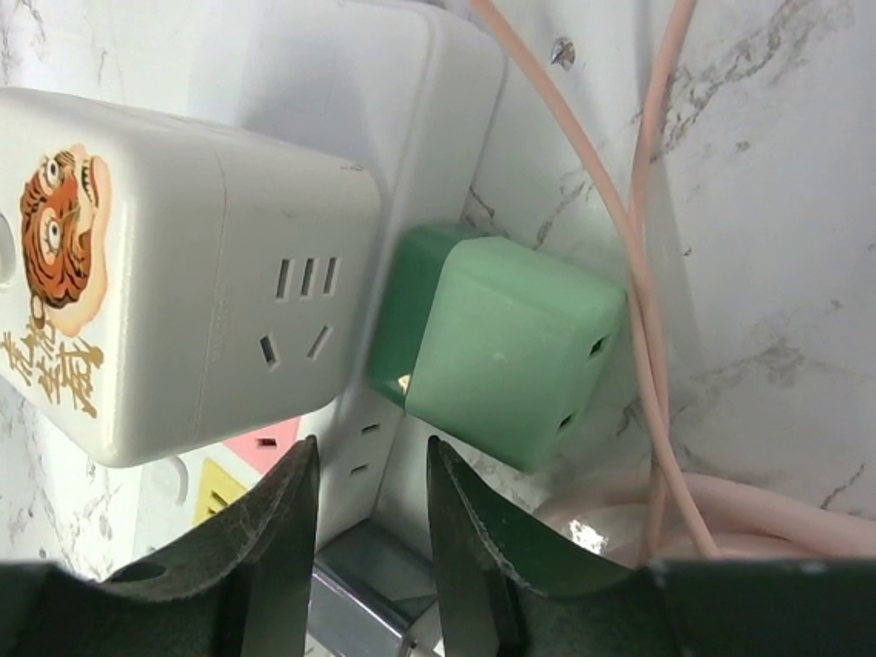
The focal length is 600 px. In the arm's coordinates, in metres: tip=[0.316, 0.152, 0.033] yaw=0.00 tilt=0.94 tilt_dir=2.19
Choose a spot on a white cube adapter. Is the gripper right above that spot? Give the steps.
White cube adapter: pixel (168, 270)
Spot straight below the gripper: (424, 436)
Gap right in the image ≈ 0.010 m (as if seen from straight overhead; perspective puts the point's pixel left of the landing spot)
Gap up in the image ≈ 0.044 m
Image right, in the arm's axes = (cos(yaw), sin(yaw)) = (cos(0.00), sin(0.00)) = (1.000, 0.000)
Image up, in the arm's axes = (-sin(yaw), cos(yaw)) = (0.000, 1.000)
Move = gap right · image right + gap up · image up = 0.010 · (1.000, 0.000) + 0.044 · (0.000, 1.000) = (0.010, 0.044) m
New position = tip + move = (0.316, 0.152) + (0.010, 0.044) = (0.326, 0.196) m
Distance to move = √(0.010² + 0.044²) = 0.045 m
Lined up (within 0.02 m)? 0.045 ≥ 0.02, so no
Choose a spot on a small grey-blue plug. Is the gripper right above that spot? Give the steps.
Small grey-blue plug: pixel (371, 605)
Spot straight below the gripper: (424, 436)
Gap right in the image ≈ 0.002 m
Gap up in the image ≈ -0.038 m
Image right, in the arm's axes = (cos(yaw), sin(yaw)) = (cos(0.00), sin(0.00)) = (1.000, 0.000)
Image up, in the arm's axes = (-sin(yaw), cos(yaw)) = (0.000, 1.000)
Move = gap right · image right + gap up · image up = 0.002 · (1.000, 0.000) + (-0.038) · (0.000, 1.000) = (0.002, -0.038) m
New position = tip + move = (0.316, 0.152) + (0.002, -0.038) = (0.318, 0.114) m
Distance to move = √(0.002² + (-0.038)²) = 0.038 m
Lined up (within 0.02 m)? 0.038 ≥ 0.02, so no
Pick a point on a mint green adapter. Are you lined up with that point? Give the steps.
Mint green adapter: pixel (499, 346)
Spot straight below the gripper: (424, 436)
Gap right in the image ≈ 0.037 m
Gap up in the image ≈ 0.029 m
Image right, in the arm's axes = (cos(yaw), sin(yaw)) = (cos(0.00), sin(0.00)) = (1.000, 0.000)
Image up, in the arm's axes = (-sin(yaw), cos(yaw)) = (0.000, 1.000)
Move = gap right · image right + gap up · image up = 0.037 · (1.000, 0.000) + 0.029 · (0.000, 1.000) = (0.037, 0.029) m
New position = tip + move = (0.316, 0.152) + (0.037, 0.029) = (0.353, 0.181) m
Distance to move = √(0.037² + 0.029²) = 0.047 m
Lined up (within 0.02 m)? 0.047 ≥ 0.02, so no
